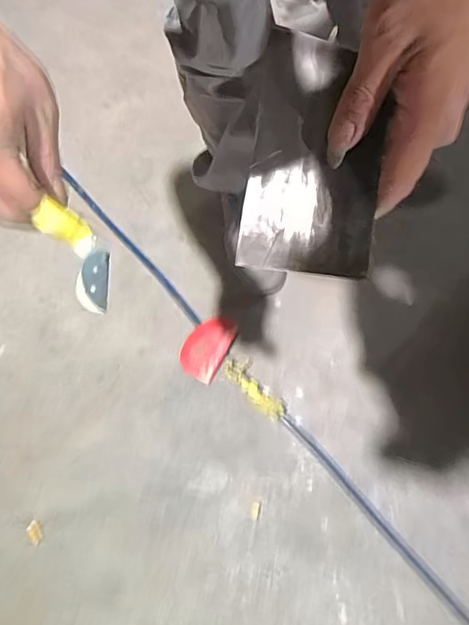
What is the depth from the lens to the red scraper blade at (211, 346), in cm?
83.5
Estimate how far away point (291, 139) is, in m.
0.273
